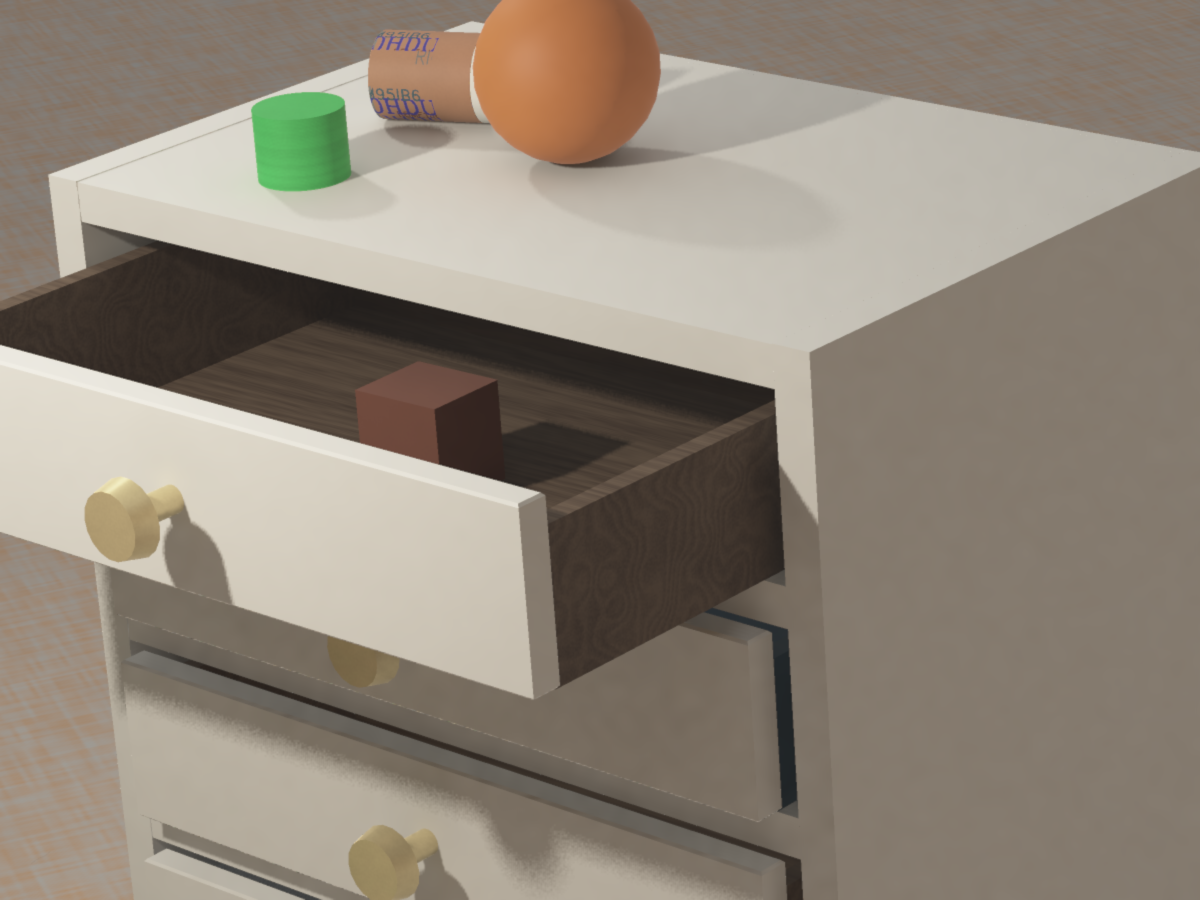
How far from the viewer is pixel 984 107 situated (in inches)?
119.88

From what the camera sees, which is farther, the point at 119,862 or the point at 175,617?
the point at 119,862

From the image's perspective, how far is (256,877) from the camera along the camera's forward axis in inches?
67.23

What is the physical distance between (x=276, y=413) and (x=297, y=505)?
7.86 inches

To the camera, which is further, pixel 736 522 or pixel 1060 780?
pixel 1060 780

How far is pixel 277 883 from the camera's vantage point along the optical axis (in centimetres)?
171.7

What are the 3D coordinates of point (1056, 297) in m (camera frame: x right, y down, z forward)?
(0.152, -0.051, 1.468)

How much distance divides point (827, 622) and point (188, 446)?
0.697 feet

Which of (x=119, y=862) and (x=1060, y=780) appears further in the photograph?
(x=119, y=862)

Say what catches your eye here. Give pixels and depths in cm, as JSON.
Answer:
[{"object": "cylinder", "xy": [301, 141], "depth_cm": 155.5}]

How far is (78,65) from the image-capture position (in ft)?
10.812

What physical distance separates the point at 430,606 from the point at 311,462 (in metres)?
0.060

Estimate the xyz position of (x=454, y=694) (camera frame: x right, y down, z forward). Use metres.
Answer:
(-0.050, 0.084, 1.521)

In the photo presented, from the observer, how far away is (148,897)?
5.508 feet

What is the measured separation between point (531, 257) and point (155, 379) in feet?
0.654

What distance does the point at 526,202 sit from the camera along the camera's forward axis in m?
1.533

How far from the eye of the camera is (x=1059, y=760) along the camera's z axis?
1.525 metres

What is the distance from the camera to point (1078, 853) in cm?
154.6
